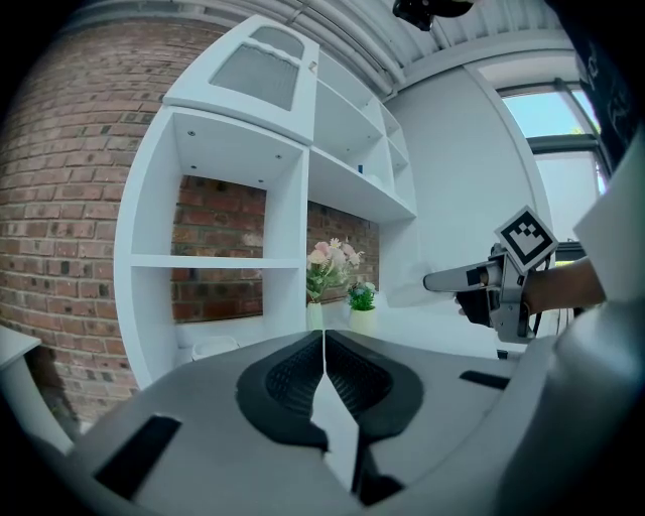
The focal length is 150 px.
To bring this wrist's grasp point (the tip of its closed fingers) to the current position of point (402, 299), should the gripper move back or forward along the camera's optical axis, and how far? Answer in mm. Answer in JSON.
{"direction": "forward", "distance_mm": 117}

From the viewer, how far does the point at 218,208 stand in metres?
0.433

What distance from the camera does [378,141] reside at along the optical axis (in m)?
0.561

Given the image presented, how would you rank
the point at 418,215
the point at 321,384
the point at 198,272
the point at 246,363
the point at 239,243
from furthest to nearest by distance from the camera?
the point at 418,215, the point at 239,243, the point at 198,272, the point at 321,384, the point at 246,363

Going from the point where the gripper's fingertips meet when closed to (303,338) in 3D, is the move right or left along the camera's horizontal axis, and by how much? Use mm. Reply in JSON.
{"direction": "left", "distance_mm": 20}

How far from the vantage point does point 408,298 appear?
0.724 feet

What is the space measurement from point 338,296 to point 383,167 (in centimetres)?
63.4

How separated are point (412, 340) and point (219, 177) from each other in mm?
766

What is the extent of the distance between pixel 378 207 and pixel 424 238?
0.316 meters

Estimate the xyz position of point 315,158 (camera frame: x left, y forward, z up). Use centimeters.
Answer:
(1.3, 32.7, 23.8)

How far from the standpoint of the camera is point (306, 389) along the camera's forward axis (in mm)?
82

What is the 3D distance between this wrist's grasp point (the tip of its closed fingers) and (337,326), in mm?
517

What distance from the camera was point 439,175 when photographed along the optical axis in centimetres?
62.2

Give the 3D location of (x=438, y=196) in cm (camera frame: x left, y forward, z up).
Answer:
(-60.0, 63.7, 31.8)

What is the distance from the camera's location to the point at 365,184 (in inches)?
17.50

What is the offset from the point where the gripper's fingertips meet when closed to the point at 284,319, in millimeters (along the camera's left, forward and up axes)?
(89, 206, -83)

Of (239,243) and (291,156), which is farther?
(239,243)

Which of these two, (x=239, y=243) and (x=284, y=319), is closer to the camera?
(x=284, y=319)

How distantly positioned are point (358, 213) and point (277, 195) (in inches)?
18.66

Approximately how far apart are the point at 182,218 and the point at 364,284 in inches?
25.97

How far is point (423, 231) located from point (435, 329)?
48.2 centimetres

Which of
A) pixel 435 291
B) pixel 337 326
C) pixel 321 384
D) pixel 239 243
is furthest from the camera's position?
pixel 337 326

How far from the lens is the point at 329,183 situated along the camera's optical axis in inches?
17.74

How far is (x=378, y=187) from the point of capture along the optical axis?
0.465m

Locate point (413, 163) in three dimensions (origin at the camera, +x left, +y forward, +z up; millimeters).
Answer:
(-529, 717, 543)

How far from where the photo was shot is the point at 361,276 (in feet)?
2.989
